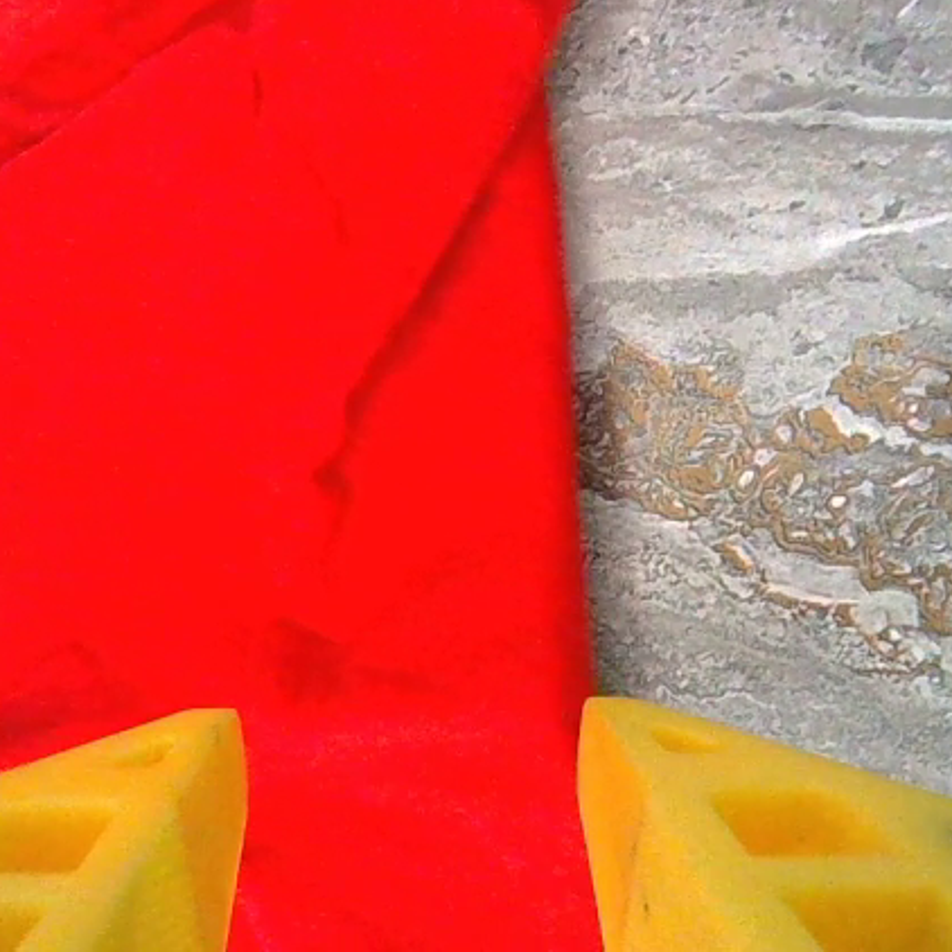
Please check if the fingers are aligned to the red cloth @ (197, 377) within 3.1cm.
no

The red cloth @ (197, 377) is how far from the camera, in cm?
I'd say 19.4cm.

